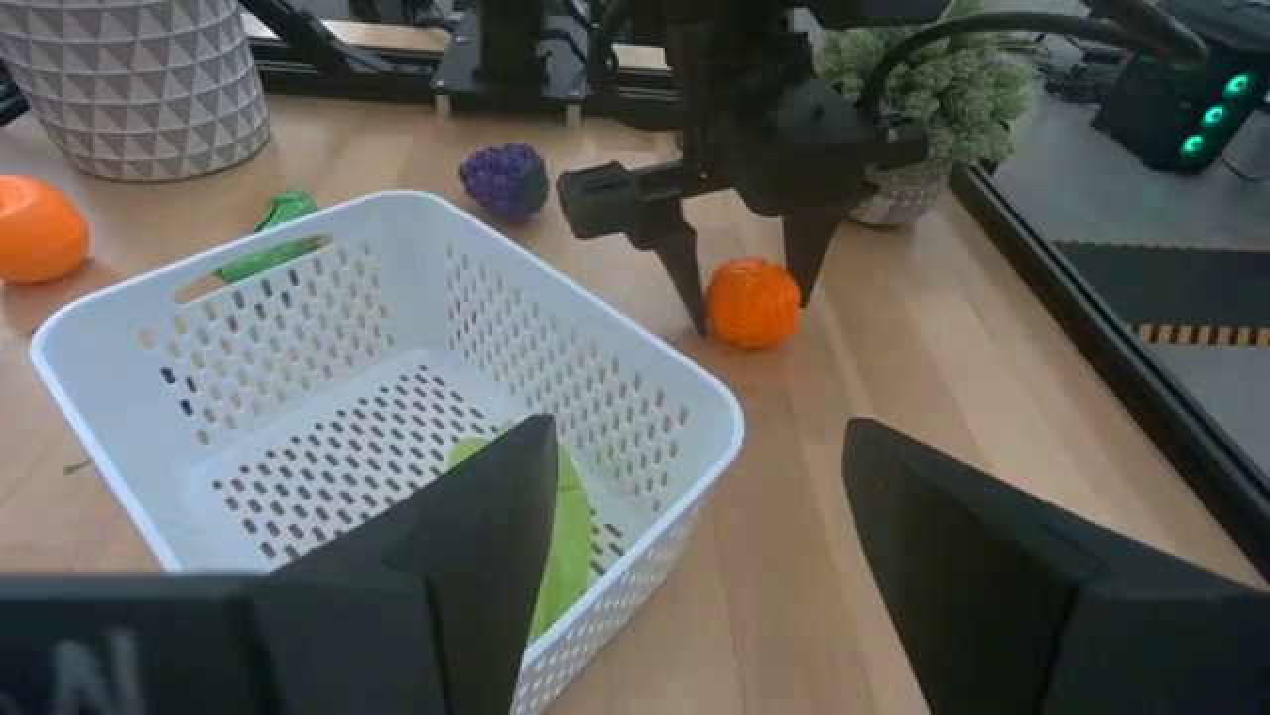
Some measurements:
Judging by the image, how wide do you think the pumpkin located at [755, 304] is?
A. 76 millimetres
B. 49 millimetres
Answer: B
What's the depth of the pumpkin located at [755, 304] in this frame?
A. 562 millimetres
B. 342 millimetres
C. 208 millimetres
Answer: B
